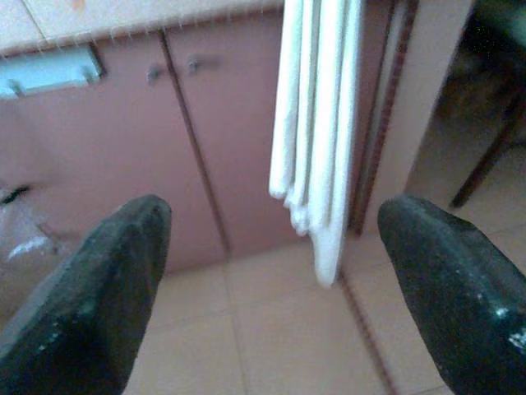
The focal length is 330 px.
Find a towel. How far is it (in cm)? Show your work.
Pixel: (315, 123)
Edges: (273, 137), (352, 143)
Span in the image = √((352 − 273)² + (143 − 137)²) = 79 px
Real span ≈ 12.1 cm
Distance = focal length × real span / span in the image = 330 × 12.1 / 79 = 50.5 cm
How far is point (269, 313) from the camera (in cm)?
81.8
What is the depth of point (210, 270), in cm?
89.9
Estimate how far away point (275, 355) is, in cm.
76.8
